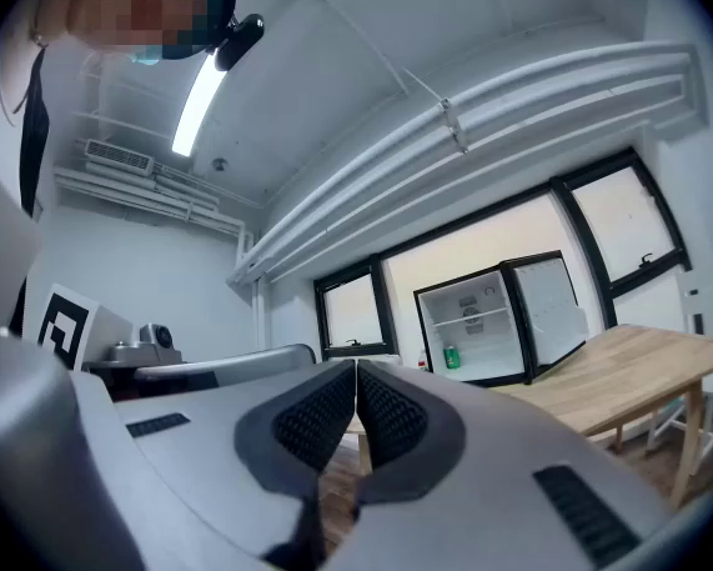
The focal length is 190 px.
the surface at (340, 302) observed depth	2.10 metres
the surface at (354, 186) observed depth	1.22 metres
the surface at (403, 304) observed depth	1.63 metres
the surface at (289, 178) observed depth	2.33 metres
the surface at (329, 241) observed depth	1.83 metres
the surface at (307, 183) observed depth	2.05 metres
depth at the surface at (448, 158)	0.98 metres
